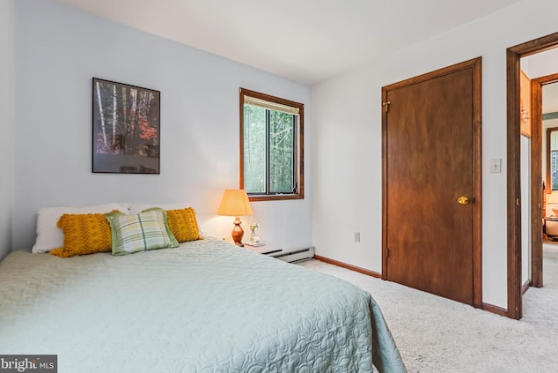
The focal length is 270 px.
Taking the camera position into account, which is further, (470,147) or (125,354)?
(470,147)

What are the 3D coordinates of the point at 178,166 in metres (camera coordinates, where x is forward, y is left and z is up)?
(2.72, 1.00, 0.20)

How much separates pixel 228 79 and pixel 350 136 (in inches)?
63.3

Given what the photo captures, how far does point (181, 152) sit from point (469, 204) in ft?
8.90

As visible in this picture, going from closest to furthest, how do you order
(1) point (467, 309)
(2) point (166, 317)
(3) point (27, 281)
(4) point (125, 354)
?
(4) point (125, 354), (2) point (166, 317), (3) point (27, 281), (1) point (467, 309)

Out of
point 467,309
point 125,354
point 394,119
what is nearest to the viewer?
point 125,354

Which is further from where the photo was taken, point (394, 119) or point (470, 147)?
point (394, 119)

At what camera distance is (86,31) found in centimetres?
223

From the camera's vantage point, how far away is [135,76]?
2.46 meters

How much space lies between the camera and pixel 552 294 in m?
2.64

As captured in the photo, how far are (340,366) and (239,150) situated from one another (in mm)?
2498

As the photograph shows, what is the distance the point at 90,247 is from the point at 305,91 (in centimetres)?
315

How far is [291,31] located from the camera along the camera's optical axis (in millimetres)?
2506

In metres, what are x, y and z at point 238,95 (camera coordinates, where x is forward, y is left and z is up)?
(3.17, 0.47, 1.05)

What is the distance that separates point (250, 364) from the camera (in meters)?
0.81

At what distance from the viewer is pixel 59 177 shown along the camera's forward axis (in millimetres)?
2113

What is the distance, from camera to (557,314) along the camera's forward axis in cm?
222

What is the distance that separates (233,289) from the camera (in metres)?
1.21

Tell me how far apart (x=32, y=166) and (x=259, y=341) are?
2196 millimetres

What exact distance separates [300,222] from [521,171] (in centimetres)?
240

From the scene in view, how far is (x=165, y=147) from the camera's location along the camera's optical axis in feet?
8.63

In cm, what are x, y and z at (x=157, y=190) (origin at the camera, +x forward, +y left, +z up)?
(258, 114, -3)

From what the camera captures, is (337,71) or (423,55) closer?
(423,55)
